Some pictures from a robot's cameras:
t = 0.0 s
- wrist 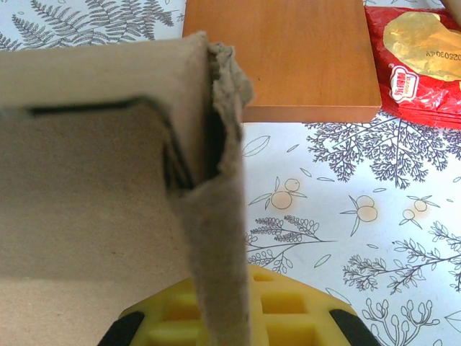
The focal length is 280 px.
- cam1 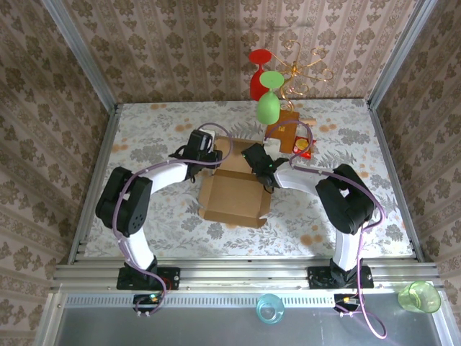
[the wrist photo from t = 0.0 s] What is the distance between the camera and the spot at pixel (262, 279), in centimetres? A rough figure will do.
8 cm.

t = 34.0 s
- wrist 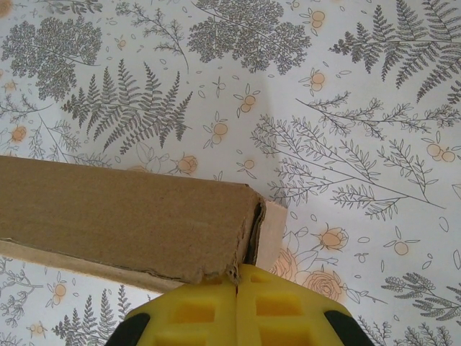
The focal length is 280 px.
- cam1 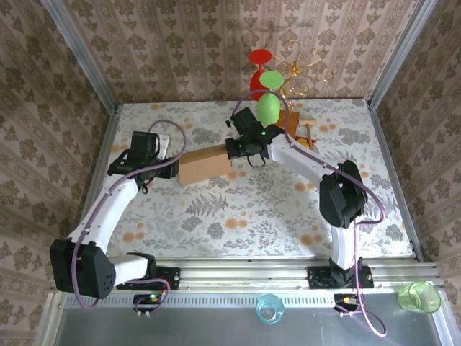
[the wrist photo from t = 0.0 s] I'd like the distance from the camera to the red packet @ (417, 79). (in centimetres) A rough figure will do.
16 cm.

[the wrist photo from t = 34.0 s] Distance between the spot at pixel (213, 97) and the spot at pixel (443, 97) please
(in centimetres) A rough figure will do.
19 cm.

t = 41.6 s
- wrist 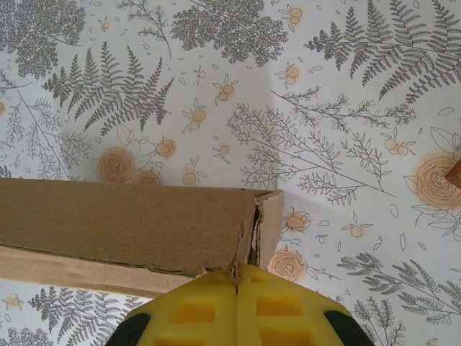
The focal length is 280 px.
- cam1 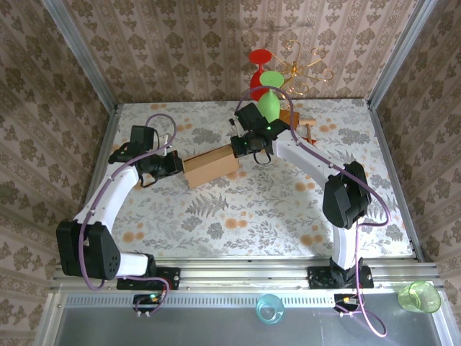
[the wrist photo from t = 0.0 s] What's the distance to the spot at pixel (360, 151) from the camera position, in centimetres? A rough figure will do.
17 cm.

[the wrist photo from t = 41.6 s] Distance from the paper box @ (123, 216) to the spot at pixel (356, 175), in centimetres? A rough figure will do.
20 cm.

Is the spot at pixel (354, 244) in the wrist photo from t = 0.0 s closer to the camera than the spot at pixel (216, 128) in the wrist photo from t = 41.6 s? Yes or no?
Yes.

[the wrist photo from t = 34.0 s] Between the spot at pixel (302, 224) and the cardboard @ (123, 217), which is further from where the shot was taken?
The spot at pixel (302, 224).

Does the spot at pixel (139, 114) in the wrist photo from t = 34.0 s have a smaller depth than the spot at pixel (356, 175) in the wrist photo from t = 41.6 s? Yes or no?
No.

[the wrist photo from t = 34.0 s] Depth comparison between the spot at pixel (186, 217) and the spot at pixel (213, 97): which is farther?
The spot at pixel (213, 97).

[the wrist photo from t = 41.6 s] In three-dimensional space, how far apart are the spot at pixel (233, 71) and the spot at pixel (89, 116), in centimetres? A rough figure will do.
16 cm.

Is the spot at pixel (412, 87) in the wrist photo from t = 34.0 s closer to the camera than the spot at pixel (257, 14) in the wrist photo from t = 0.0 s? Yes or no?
No.

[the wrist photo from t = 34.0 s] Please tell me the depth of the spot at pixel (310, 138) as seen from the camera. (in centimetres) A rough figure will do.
24 cm.

